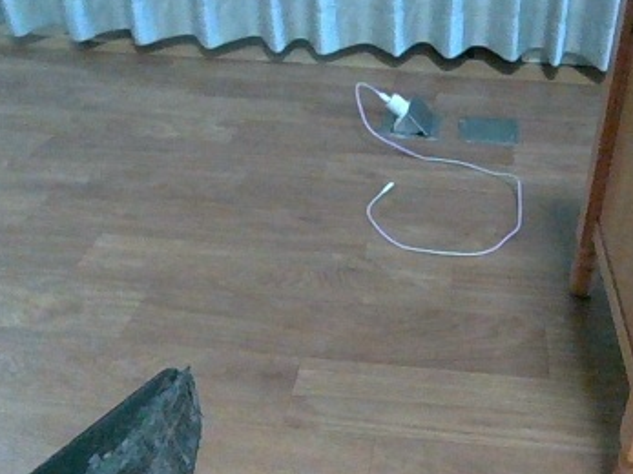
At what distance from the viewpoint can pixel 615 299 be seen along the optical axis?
759 millimetres

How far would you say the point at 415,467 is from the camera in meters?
0.750

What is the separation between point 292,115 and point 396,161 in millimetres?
292

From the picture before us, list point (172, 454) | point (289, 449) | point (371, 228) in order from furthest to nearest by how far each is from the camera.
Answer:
point (371, 228) → point (289, 449) → point (172, 454)

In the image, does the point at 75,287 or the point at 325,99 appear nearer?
the point at 75,287

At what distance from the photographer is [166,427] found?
0.093m

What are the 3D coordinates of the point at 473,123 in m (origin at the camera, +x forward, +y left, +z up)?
(1.481, -0.325, 0.235)

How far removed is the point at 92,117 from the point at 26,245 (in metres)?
0.471

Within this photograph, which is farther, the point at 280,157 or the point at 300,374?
the point at 280,157

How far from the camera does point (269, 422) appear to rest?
82.0cm

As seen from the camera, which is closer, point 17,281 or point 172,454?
point 172,454

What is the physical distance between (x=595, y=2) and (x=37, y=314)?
1.297 m

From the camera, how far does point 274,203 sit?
122.6 cm

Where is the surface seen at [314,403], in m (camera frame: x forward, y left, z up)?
(0.841, 0.001, -0.192)

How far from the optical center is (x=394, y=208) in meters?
1.197

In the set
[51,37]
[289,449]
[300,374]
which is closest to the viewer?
[289,449]

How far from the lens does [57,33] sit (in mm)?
1919

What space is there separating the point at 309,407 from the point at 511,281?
364 millimetres

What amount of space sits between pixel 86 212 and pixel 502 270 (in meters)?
0.666

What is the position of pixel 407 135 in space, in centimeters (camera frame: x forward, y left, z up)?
(143.6, -18.2, 20.0)

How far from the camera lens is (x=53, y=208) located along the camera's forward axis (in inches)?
48.63

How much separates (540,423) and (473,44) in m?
1.138

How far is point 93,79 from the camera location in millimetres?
1732
